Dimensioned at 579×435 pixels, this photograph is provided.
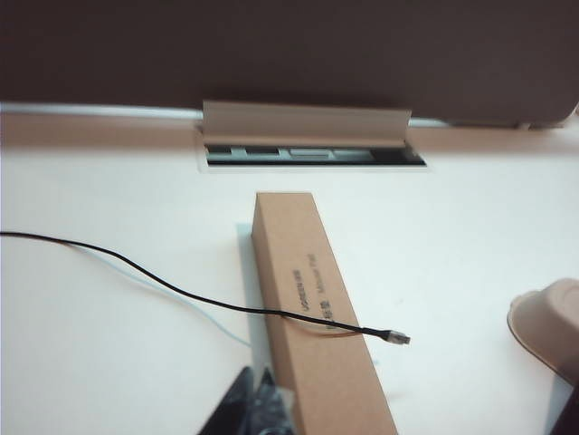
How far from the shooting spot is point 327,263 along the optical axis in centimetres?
39.8

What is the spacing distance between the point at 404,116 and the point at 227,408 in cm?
73.5

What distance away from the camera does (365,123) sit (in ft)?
2.42

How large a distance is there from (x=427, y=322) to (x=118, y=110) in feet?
1.87

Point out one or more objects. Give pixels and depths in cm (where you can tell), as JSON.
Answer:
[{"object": "charging cable", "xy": [181, 292]}, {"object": "cardboard box", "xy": [317, 307], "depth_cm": 35.5}]

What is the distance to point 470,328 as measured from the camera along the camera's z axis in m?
0.46

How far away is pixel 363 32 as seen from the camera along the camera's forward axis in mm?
654

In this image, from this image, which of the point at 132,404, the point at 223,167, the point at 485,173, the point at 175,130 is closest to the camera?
the point at 132,404

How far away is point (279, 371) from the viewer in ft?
1.16

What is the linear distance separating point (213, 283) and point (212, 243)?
6.1cm

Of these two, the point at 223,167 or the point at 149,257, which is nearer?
the point at 149,257

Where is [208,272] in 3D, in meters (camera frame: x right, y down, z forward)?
(-0.098, 0.059, 0.451)

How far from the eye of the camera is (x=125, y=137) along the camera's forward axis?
623 millimetres

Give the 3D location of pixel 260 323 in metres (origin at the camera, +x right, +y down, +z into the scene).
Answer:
(-0.037, 0.105, 0.412)

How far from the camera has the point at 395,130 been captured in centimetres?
76.2

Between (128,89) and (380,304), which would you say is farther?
(128,89)

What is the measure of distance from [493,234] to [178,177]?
457 mm

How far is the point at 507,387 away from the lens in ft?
1.33
